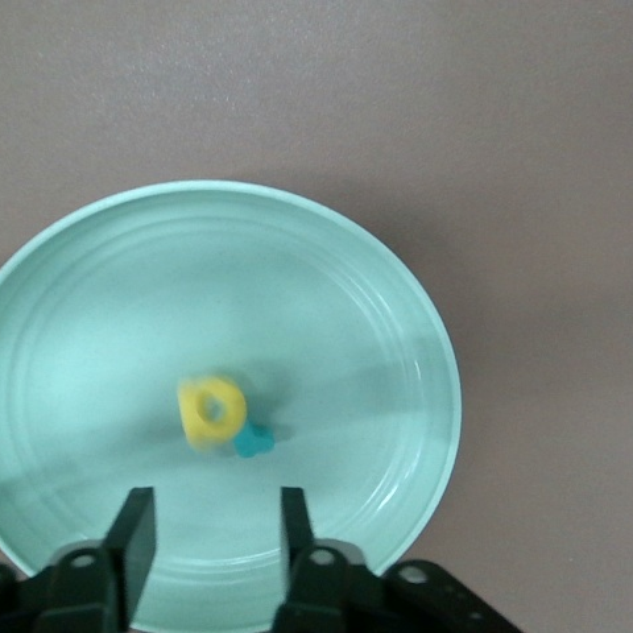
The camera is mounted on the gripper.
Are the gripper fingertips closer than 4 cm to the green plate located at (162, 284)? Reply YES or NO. NO
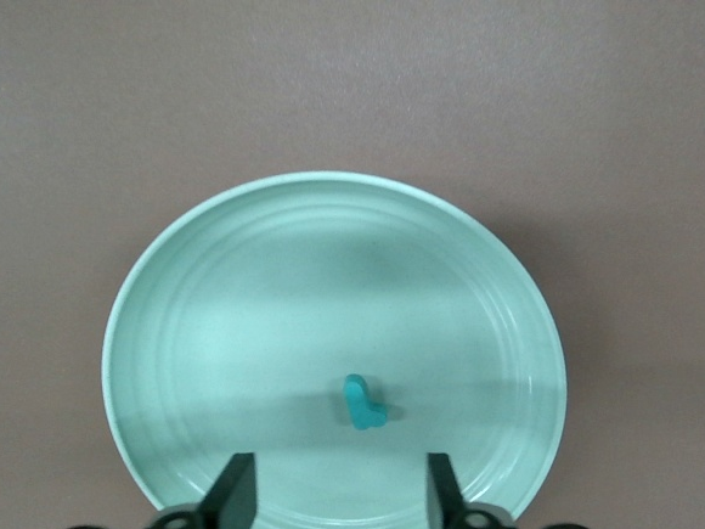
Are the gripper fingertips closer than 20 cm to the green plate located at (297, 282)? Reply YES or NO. YES
